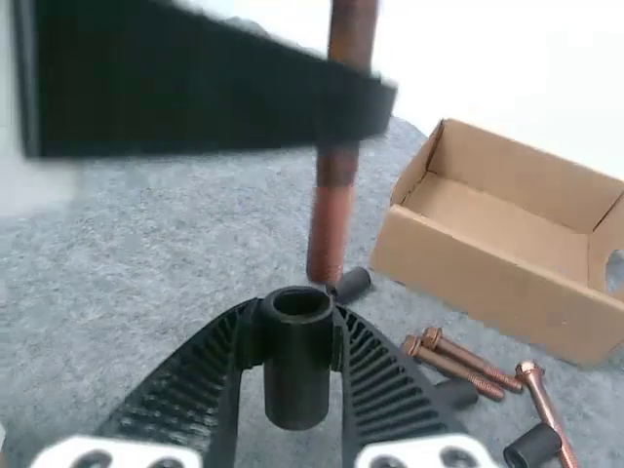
Query: depth of the black tube sleeve @ x=295, y=366
[centimeters] Number only.
Result: 12.0
Query: Can you tell how far pixel x=563, y=318 is from the camera? [centimeters] Number only.
Result: 29.9
Query: Say which is more distant from the camera: pixel x=544, y=158 or pixel x=450, y=364.
Result: pixel x=544, y=158
Query: Quick check: how far is the black tube sleeve @ x=295, y=366 from pixel x=450, y=364? [centimeters] Number only.
Result: 21.6
Query: Of the two, pixel x=301, y=423 and pixel x=369, y=289, which one is farther back?
Result: pixel x=369, y=289
Query: How far away does pixel x=473, y=412 sit from the point where this was shot? [centimeters] Number only.
Result: 28.6
Query: Let me know the depth of pixel x=458, y=267. [centimeters] Number only.
Result: 32.8
